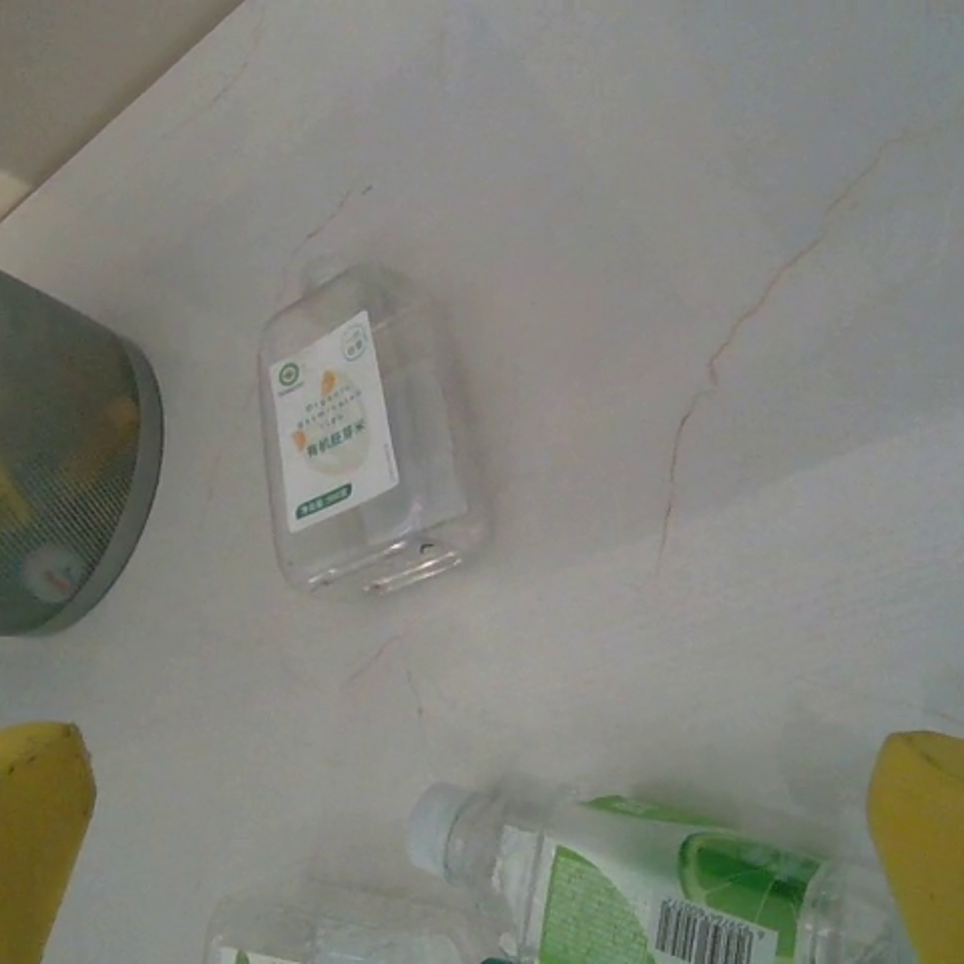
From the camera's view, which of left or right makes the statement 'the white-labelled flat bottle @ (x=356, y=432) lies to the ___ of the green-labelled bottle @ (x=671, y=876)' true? Left
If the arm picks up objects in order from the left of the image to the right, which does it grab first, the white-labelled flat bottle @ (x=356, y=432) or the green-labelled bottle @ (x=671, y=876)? The white-labelled flat bottle
